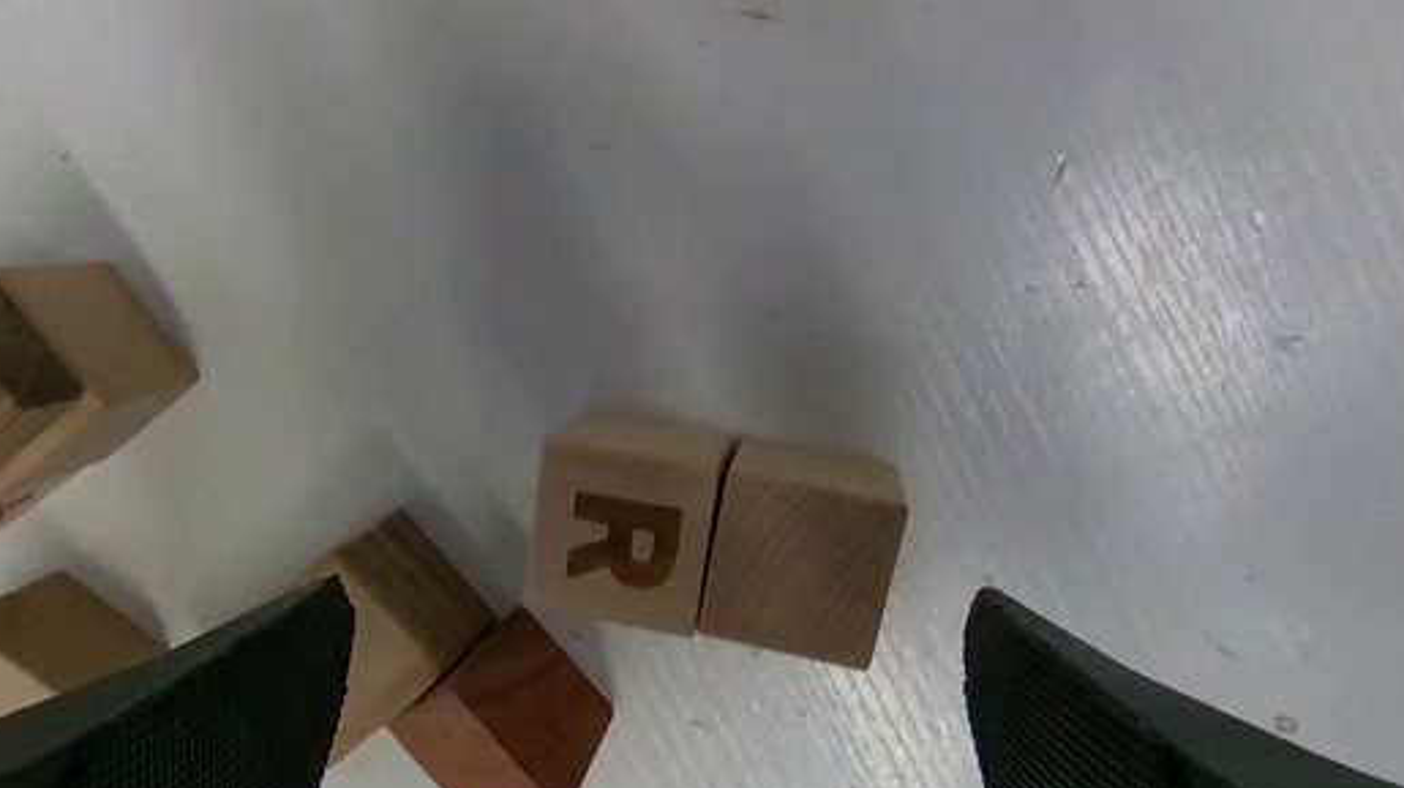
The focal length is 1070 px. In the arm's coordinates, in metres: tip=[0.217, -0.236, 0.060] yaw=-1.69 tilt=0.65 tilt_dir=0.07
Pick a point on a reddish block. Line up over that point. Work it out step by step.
Reddish block: pixel (508, 713)
Where the gripper would land: (684, 549)
Gap right in the image: about -0.030 m
Gap up in the image: about -0.030 m
Image right, in the arm's axes = (cos(yaw), sin(yaw)) = (cos(-1.69), sin(-1.69)) = (-0.119, -0.993)
Image up, in the arm's axes = (-sin(yaw), cos(yaw)) = (0.993, -0.119)
Move = gap right * image right + gap up * image up = -0.030 * (-0.119, -0.993) + (-0.030) * (0.993, -0.119) = (-0.026, 0.033) m
Goal = tip + move = (0.217, -0.236) + (-0.026, 0.033) = (0.191, -0.203) m
Distance to move = sqrt((-0.026)^2 + 0.033^2) = 0.042 m
Lined up to begin with (within 0.02 m)? 0.042 >= 0.02, so no
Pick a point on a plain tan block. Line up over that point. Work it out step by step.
Plain tan block: pixel (802, 549)
Where the gripper would land: (684, 549)
Gap right in the image: about 0.019 m
Gap up in the image: about 0.001 m
Image right, in the arm's axes = (cos(yaw), sin(yaw)) = (cos(-1.69), sin(-1.69)) = (-0.119, -0.993)
Image up, in the arm's axes = (-sin(yaw), cos(yaw)) = (0.993, -0.119)
Move = gap right * image right + gap up * image up = 0.019 * (-0.119, -0.993) + 0.001 * (0.993, -0.119) = (-0.001, -0.019) m
Goal = tip + move = (0.217, -0.236) + (-0.001, -0.019) = (0.216, -0.255) m
Distance to move = sqrt((-0.001)^2 + (-0.019)^2) = 0.019 m
Lined up to begin with (within 0.02 m)? 0.019 < 0.02, so yes
